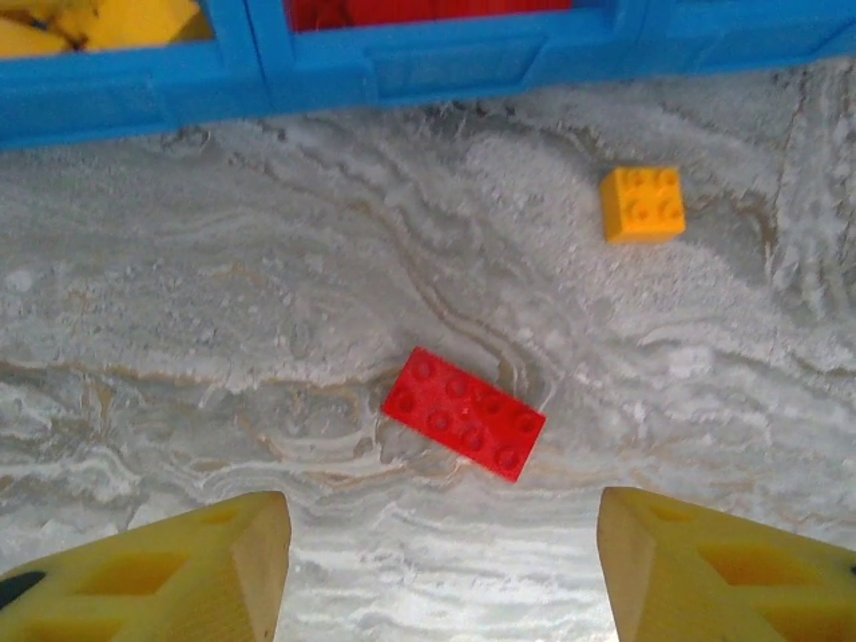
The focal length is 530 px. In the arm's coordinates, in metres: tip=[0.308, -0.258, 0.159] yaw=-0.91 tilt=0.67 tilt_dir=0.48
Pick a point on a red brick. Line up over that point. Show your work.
Red brick: at (464, 413)
Spot straight below the gripper: (396, 467)
Gap right in the picture: about 0.026 m
Gap up in the picture: about 0.023 m
Picture right, in the arm's axes = (cos(yaw), sin(yaw)) = (cos(-0.91), sin(-0.91)) = (0.614, -0.790)
Picture up, in the arm's axes = (-sin(yaw), cos(yaw)) = (0.790, 0.614)
Move = gap right * picture right + gap up * picture up = 0.026 * (0.614, -0.790) + 0.023 * (0.790, 0.614) = (0.034, -0.006) m
Goal = tip + move = (0.308, -0.258) + (0.034, -0.006) = (0.342, -0.264) m
Length of the move = sqrt(0.034^2 + (-0.006)^2) = 0.035 m
Lined up already (within 0.02 m)? 0.035 >= 0.02, so no
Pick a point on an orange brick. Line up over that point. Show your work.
Orange brick: at (642, 201)
Spot straight below the gripper: (396, 467)
Gap right in the picture: about 0.111 m
Gap up in the picture: about 0.120 m
Picture right, in the arm's axes = (cos(yaw), sin(yaw)) = (cos(-0.91), sin(-0.91)) = (0.614, -0.790)
Picture up, in the arm's axes = (-sin(yaw), cos(yaw)) = (0.790, 0.614)
Move = gap right * picture right + gap up * picture up = 0.111 * (0.614, -0.790) + 0.120 * (0.790, 0.614) = (0.163, -0.014) m
Goal = tip + move = (0.308, -0.258) + (0.163, -0.014) = (0.471, -0.272) m
Length of the move = sqrt(0.163^2 + (-0.014)^2) = 0.164 m
Lined up already (within 0.02 m)? 0.164 >= 0.02, so no
